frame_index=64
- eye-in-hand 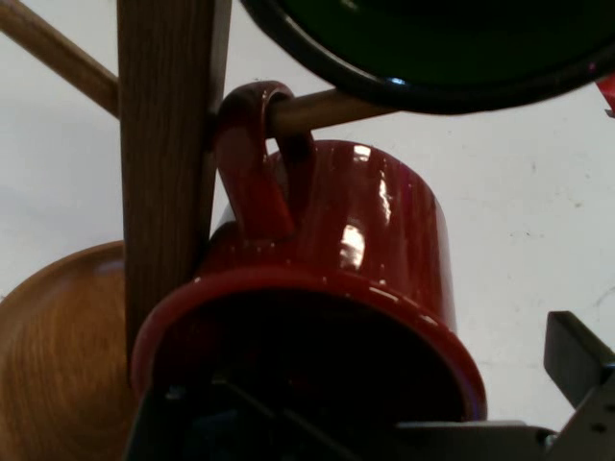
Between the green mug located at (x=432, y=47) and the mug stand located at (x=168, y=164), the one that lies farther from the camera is the mug stand.
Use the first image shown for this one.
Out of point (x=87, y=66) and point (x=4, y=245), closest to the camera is point (x=87, y=66).
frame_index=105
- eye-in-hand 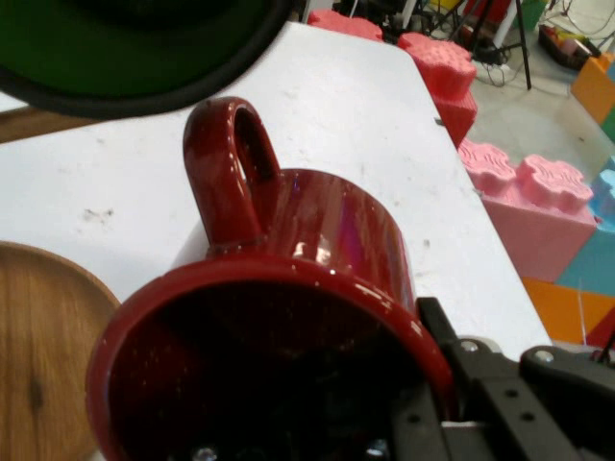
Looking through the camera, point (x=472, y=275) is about 429 mm away.
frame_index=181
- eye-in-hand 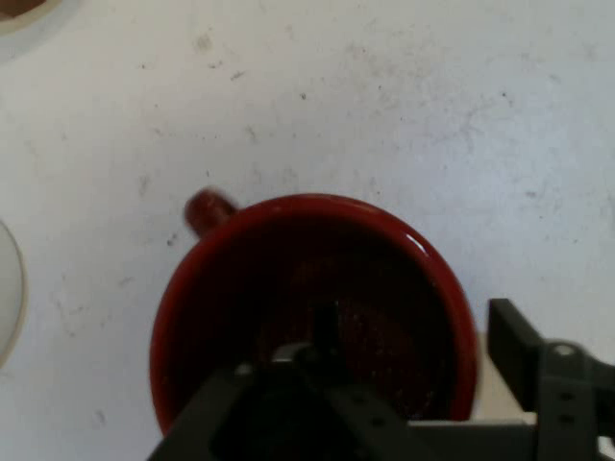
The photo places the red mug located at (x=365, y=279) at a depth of 243 mm.
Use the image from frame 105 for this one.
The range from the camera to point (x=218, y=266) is 119 mm.
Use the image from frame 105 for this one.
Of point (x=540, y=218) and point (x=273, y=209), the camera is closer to point (x=273, y=209).
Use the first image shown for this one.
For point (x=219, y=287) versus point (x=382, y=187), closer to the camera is point (x=219, y=287).
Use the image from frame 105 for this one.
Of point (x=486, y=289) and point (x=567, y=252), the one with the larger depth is point (x=567, y=252).
